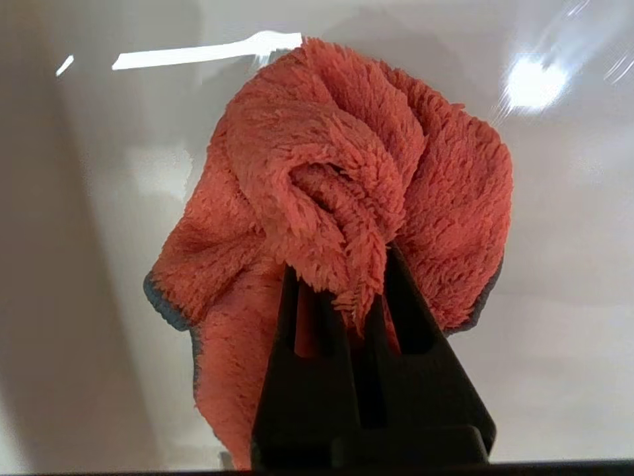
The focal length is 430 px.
Give me the depth of the point at (82,106). Answer: 0.143 meters
What is the distance between the point at (206,80) and the point at (560,38), measured point to point? Answer: 0.114 meters
Give the 3D distance separating the point at (113,34) and the point at (583,24). Answer: 0.148 meters
Report the depth value at the point at (113,34). Answer: 0.135 meters
Depth of the point at (206,80) from the viewer? Answer: 0.140 meters
does the camera sit more than 0.2 meters from the point at (119,32)
(Y/N) Answer: N
Estimate depth: the point at (583,24). Answer: 0.132 meters
